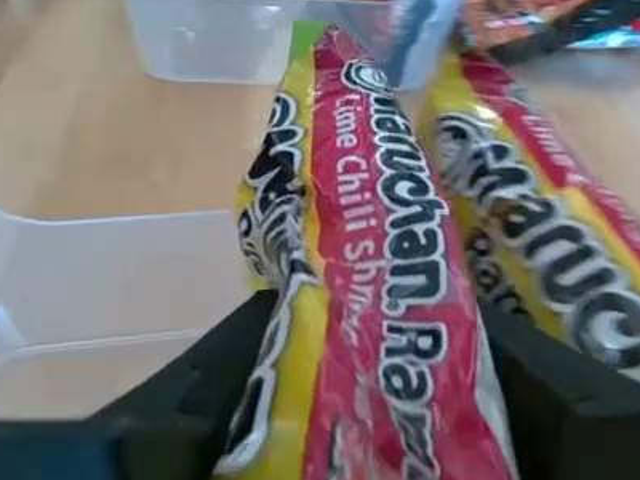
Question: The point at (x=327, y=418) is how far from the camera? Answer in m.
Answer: about 0.065 meters

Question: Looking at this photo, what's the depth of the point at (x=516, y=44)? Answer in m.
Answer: about 0.339 meters

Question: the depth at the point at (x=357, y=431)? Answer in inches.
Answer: about 2.6 inches

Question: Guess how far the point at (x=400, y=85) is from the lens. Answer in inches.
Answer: about 12.6 inches

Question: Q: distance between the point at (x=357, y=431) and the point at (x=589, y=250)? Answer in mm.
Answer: about 65 millimeters

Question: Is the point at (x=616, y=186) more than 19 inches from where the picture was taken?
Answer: no

